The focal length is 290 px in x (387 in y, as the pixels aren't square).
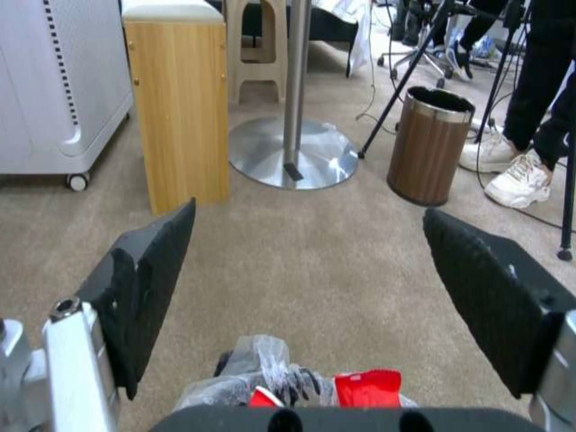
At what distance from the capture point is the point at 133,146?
111.6cm

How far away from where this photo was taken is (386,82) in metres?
2.000

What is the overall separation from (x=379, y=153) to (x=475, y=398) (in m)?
0.838

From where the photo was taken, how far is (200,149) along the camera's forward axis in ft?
2.661

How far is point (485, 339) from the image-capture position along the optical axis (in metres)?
0.093

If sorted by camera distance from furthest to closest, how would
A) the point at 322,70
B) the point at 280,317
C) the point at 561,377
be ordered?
the point at 322,70
the point at 280,317
the point at 561,377

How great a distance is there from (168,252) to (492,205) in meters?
1.150

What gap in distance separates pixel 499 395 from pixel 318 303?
0.366 m

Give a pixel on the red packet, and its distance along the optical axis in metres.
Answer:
(366, 387), 0.236 metres

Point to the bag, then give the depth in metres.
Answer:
[264, 372], 0.253 metres

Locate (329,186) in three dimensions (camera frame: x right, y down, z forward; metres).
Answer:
(0.148, -0.077, 1.015)

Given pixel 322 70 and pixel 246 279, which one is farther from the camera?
pixel 322 70

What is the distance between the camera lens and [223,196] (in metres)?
0.902

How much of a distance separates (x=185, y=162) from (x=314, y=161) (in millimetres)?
492

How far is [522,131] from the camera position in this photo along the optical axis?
1.116m

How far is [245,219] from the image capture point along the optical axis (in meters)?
0.860

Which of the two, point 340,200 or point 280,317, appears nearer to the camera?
point 280,317

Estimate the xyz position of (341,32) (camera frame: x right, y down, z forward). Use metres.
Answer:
(0.363, -0.923, 1.954)

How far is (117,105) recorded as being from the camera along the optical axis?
1.094m
